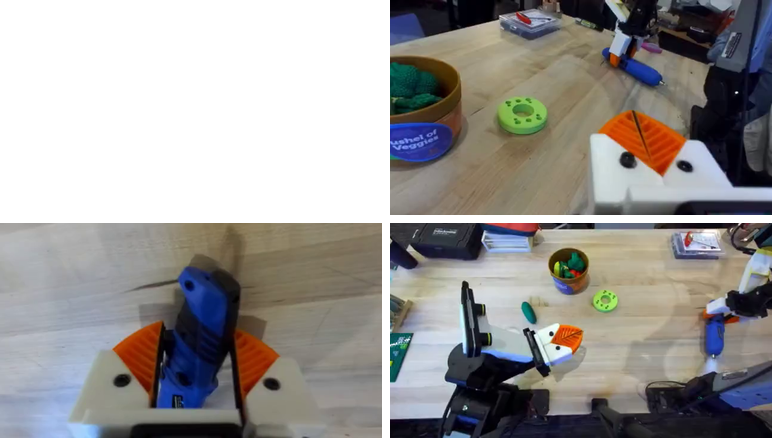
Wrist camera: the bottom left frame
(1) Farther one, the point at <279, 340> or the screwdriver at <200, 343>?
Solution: The point at <279, 340>
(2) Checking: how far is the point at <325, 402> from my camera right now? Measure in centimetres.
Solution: Approximately 24.4 centimetres
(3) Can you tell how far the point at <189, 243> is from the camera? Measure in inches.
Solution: Approximately 6.1 inches
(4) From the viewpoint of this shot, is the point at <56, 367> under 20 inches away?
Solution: Yes
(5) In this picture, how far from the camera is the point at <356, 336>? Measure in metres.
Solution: Approximately 0.191 metres
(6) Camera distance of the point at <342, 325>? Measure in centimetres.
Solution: Approximately 18.5 centimetres
